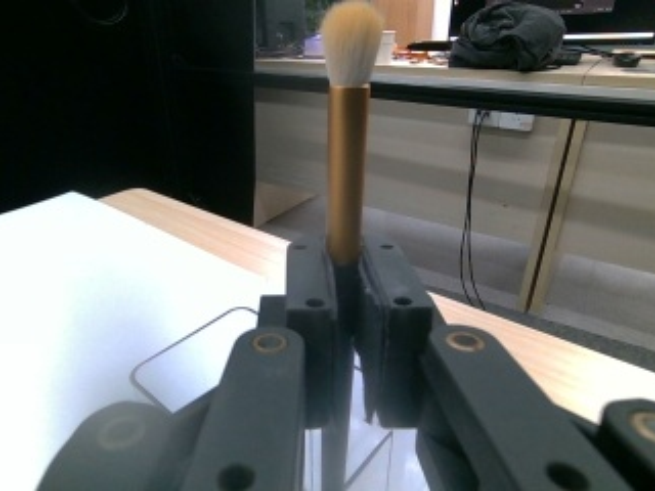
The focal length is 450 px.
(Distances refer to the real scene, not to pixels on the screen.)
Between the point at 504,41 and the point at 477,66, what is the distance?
3.56 inches

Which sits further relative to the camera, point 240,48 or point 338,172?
point 240,48

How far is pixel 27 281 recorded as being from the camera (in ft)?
1.35

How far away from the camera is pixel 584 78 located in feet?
3.73

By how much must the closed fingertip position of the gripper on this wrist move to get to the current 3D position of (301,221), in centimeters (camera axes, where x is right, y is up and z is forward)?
(-12.7, 12.0, 203.7)

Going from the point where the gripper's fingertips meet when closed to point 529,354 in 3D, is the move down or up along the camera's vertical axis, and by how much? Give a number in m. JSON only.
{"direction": "down", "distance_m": 0.078}

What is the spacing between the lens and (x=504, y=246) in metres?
1.51

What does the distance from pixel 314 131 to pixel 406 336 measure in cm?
166.4

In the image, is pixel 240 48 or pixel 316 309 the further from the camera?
pixel 240 48

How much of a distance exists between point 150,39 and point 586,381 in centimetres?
156.6

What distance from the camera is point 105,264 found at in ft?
1.44

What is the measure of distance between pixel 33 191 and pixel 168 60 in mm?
610

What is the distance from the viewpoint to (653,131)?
112.6 cm

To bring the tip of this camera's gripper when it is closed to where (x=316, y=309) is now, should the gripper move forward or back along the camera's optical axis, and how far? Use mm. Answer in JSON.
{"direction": "back", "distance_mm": 36}

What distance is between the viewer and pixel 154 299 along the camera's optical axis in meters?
0.39

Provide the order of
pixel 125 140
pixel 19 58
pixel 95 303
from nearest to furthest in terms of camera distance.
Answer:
pixel 95 303 → pixel 19 58 → pixel 125 140

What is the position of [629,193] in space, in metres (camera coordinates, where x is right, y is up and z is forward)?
(0.788, 0.137, 1.206)

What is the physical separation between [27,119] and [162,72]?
1.486 ft

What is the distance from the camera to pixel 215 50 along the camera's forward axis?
4.482ft

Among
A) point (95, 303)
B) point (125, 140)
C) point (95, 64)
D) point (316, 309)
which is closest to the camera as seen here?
point (316, 309)

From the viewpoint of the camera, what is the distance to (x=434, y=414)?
2.83 inches

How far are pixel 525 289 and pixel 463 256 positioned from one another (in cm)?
23.6

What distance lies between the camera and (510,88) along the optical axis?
0.93m

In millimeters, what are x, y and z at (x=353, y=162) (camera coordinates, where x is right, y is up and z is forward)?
(5, 17, 89)

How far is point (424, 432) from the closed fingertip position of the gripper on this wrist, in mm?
47

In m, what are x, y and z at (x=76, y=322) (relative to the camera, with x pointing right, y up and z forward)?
(-0.208, -0.064, 0.355)

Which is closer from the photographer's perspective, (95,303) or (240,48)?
(95,303)
